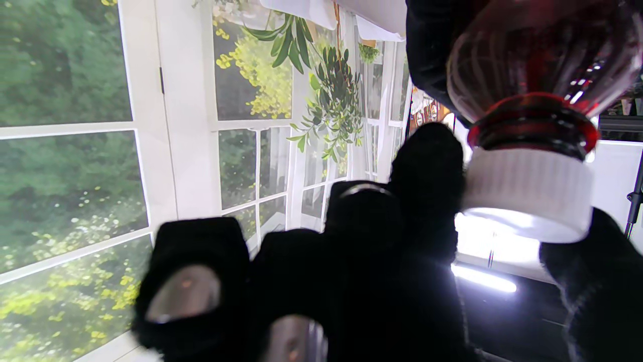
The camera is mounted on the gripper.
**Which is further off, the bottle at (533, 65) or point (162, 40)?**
point (162, 40)

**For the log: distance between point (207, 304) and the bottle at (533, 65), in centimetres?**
about 13.2 cm

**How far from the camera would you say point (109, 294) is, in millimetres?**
about 423 mm

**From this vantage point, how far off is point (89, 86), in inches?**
about 13.7 in

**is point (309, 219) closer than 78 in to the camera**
yes

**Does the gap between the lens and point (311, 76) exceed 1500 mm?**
no

